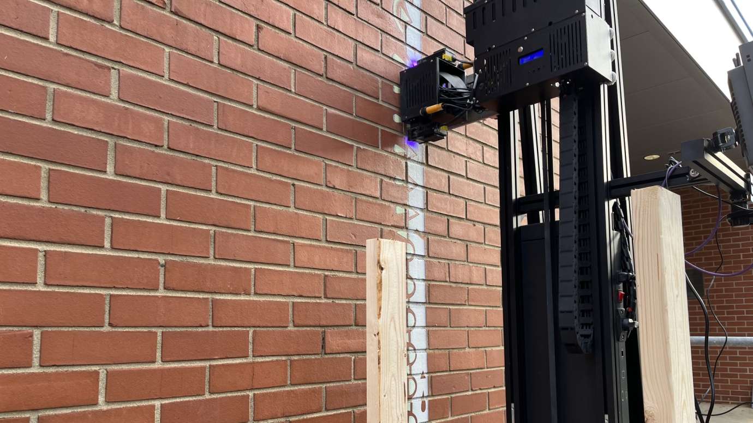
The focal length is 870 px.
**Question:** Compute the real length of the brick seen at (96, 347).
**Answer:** Approximately 0.6ft.

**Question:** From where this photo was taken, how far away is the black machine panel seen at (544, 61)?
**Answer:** 5.6ft or so.

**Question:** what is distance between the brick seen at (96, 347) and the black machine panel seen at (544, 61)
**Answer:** Somewhere around 3.2ft.

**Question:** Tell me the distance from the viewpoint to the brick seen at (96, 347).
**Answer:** It's 4.7ft away.

